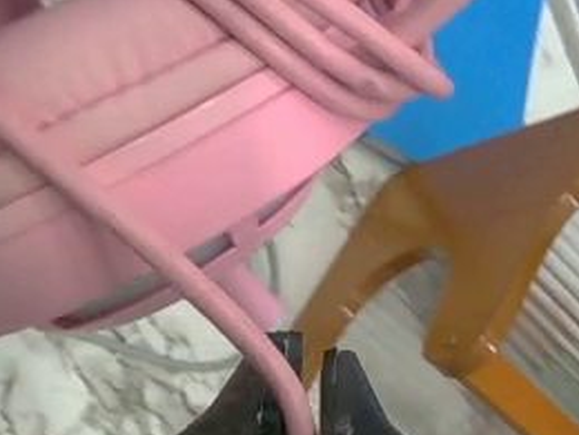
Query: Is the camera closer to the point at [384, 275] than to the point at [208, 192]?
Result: No
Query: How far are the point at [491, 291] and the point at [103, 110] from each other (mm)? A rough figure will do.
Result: 277
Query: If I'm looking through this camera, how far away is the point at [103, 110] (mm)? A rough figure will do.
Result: 118
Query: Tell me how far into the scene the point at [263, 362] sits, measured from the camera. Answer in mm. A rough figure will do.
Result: 114
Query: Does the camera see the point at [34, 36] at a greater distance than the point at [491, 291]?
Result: No
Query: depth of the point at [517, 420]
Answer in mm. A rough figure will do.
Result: 369
